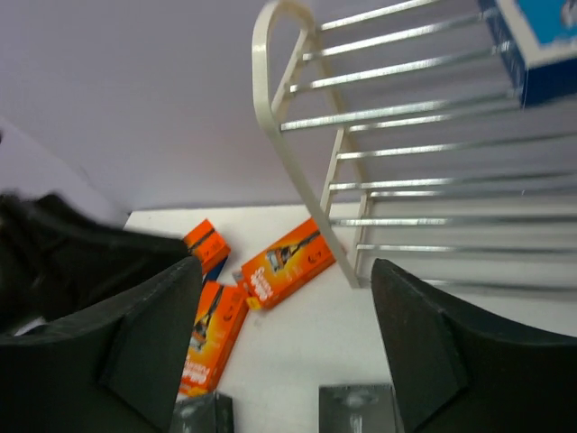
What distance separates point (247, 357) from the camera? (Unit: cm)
Looks like 59.6cm.
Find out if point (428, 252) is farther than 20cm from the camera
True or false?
true
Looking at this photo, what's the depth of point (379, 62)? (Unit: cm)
Close to 44.8cm.
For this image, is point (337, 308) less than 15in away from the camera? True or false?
false
